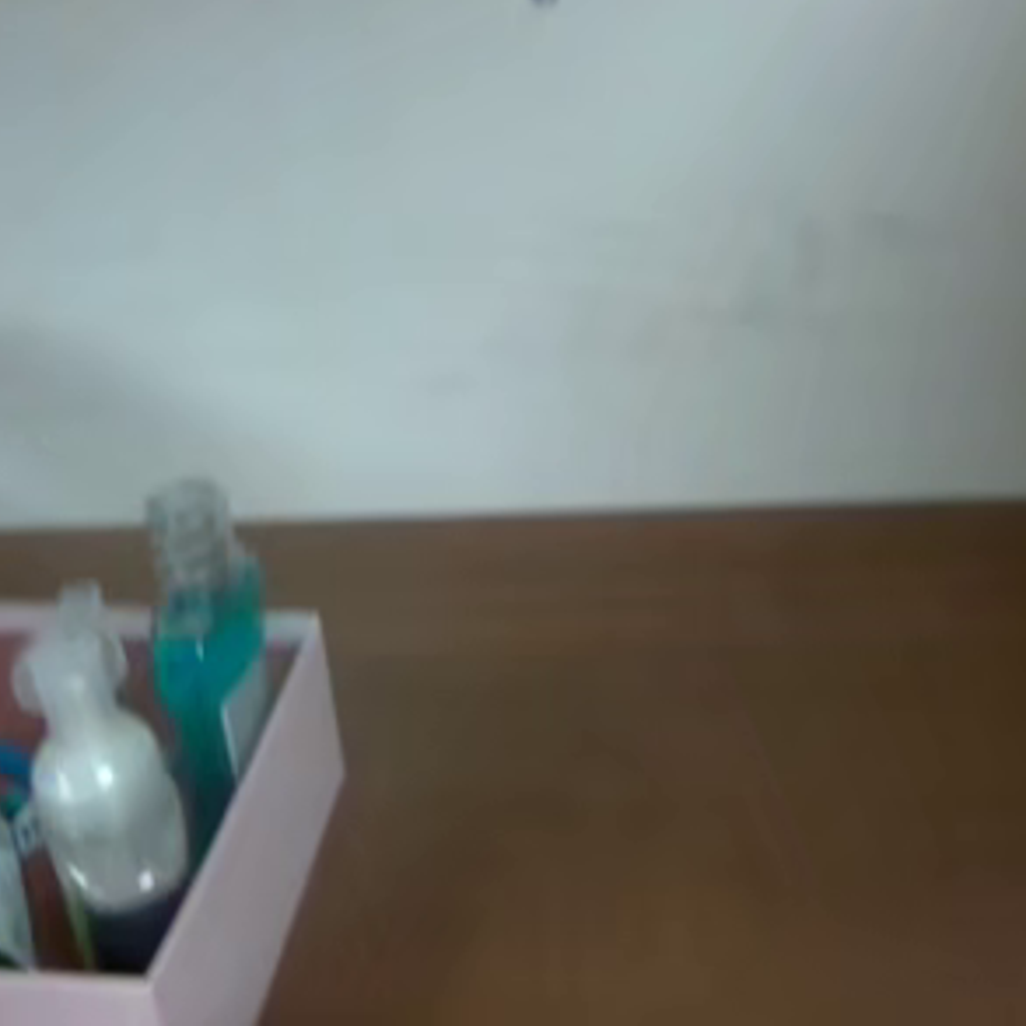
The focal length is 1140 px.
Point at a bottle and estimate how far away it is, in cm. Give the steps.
Position in the image: (103, 793)
Opposite edges: (33, 803), (163, 761)
Span in pixels = sqrt((163 - 33)^2 + (803 - 761)^2) = 137 px
Real span: about 4.3 cm
Distance from the camera = focal length * real span / span in pixels = 1140 * 4.3 / 137 = 35.8 cm
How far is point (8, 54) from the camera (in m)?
0.663
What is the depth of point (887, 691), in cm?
57.8
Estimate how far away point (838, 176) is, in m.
0.662
